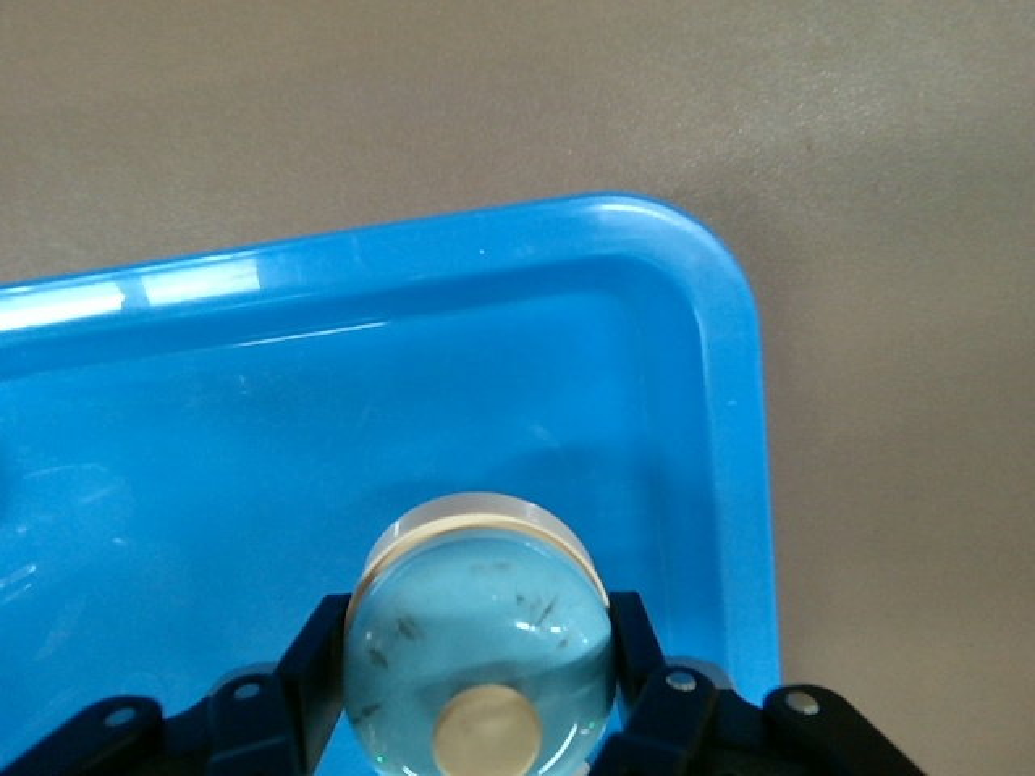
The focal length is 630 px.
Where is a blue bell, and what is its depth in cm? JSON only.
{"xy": [481, 655], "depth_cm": 11.7}
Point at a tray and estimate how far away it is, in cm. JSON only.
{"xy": [736, 406], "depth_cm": 15.2}
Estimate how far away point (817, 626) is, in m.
0.198
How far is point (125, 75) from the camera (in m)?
0.165
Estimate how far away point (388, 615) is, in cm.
11.9
